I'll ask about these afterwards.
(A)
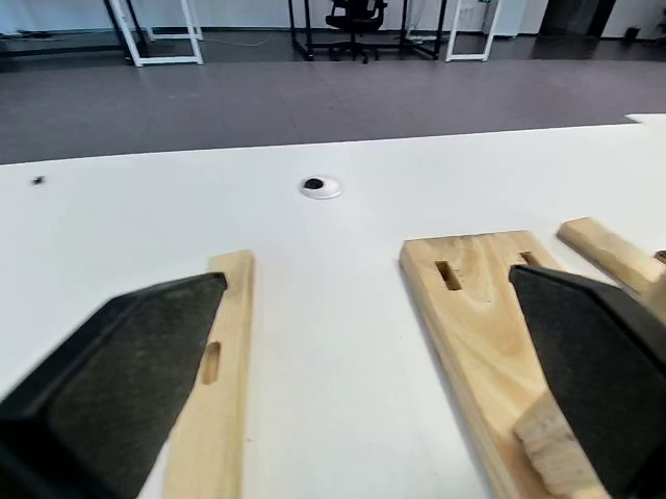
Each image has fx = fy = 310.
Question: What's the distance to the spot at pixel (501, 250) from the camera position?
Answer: Around 30.3 centimeters

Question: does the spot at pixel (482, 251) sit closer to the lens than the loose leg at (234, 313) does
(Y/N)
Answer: N

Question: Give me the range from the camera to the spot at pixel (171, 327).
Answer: Around 7.2 centimeters

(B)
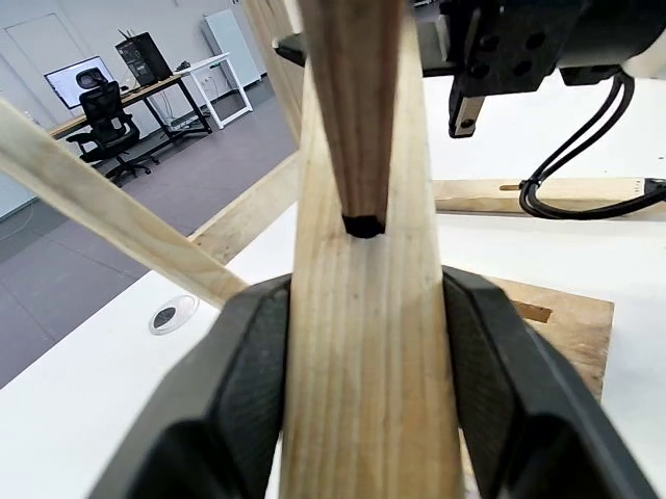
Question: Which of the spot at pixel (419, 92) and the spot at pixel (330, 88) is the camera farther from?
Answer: The spot at pixel (419, 92)

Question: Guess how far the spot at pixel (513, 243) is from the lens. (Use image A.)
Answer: Around 31.1 centimeters

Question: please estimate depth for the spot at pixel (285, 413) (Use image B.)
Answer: Around 7.5 centimeters

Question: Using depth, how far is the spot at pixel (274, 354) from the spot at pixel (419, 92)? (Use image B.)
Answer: Around 9.6 centimeters

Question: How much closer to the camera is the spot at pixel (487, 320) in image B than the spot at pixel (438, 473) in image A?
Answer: 12.5 centimeters

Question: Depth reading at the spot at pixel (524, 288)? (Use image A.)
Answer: Around 9.1 centimeters

